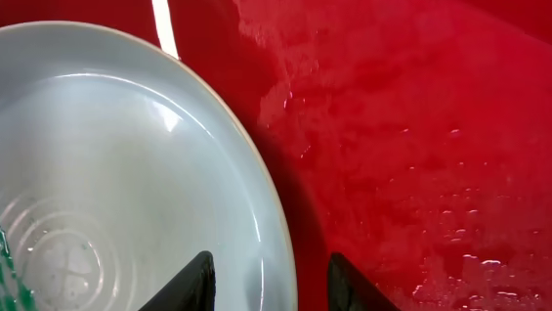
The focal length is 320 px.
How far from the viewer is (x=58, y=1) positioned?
13.5 cm

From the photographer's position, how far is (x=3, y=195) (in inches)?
4.97

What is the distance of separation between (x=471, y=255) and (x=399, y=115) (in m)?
0.054

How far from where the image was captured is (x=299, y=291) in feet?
0.377

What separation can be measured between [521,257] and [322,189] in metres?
0.069

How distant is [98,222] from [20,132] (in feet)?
0.165

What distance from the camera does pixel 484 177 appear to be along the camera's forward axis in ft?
0.361

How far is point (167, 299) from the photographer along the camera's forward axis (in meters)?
0.064

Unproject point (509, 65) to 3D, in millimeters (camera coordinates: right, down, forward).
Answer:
(82, -32, 111)

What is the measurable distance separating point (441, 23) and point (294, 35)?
0.176ft

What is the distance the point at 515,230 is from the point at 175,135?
0.403 ft

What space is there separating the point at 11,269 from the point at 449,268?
0.166 metres

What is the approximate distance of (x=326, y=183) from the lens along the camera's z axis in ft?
0.382

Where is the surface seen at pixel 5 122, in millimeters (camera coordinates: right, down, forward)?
(-112, -14, 128)

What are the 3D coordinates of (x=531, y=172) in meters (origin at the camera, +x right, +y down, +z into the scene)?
(0.087, 0.006, 0.108)

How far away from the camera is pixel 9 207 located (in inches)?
4.95

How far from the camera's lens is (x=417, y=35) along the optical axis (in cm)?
11.6

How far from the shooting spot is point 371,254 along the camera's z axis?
4.47 inches
